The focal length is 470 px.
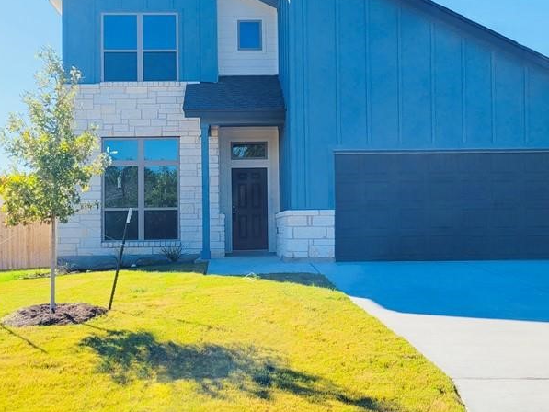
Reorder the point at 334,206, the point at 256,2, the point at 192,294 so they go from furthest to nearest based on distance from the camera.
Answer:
the point at 256,2 > the point at 334,206 > the point at 192,294

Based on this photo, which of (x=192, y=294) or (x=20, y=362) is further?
(x=192, y=294)

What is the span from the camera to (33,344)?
4.62 meters

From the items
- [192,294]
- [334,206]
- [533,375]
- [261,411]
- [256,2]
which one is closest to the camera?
[261,411]

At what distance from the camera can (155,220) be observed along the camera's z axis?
40.3 ft

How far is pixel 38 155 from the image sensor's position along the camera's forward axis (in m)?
5.78

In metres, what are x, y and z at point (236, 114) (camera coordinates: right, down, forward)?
(-0.93, -2.20, 11.22)

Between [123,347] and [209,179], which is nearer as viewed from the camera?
[123,347]

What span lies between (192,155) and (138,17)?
401cm

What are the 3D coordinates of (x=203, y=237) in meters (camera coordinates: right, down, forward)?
(-1.83, 0.80, 11.92)

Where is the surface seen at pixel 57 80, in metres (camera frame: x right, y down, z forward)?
(-2.88, -1.66, 6.07)

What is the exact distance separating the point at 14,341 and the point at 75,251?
25.5 ft

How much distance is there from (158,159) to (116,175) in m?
1.16

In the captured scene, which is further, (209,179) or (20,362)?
(209,179)

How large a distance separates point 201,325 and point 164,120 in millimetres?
8089

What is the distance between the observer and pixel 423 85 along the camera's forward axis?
10.8m

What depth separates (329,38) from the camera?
10.8 m

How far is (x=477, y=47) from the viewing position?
10969 mm

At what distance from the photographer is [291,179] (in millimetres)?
10675

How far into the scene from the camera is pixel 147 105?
40.2 ft

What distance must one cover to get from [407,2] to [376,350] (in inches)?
355

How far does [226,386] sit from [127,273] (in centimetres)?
653

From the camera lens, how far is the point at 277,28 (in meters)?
12.9
